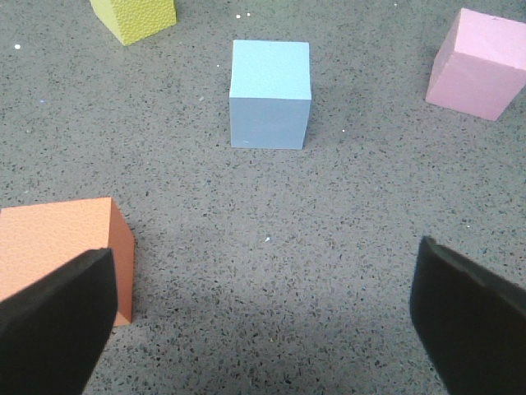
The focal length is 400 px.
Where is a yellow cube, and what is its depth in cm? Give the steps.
Pixel: (132, 20)
Opposite edges: (103, 22), (175, 22)
Size in pixels = 175 - 103 = 72 px
Physical size: about 6.9 cm
Depth = focal length * physical size / size in pixels = 400 * 6.9 / 72 = 38.3 cm
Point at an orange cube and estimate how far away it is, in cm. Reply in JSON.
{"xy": [43, 236], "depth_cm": 22.2}
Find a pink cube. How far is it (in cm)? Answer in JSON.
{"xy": [479, 67], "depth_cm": 32.4}
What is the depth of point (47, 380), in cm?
7.2
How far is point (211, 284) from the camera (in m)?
0.274
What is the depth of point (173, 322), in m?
0.260
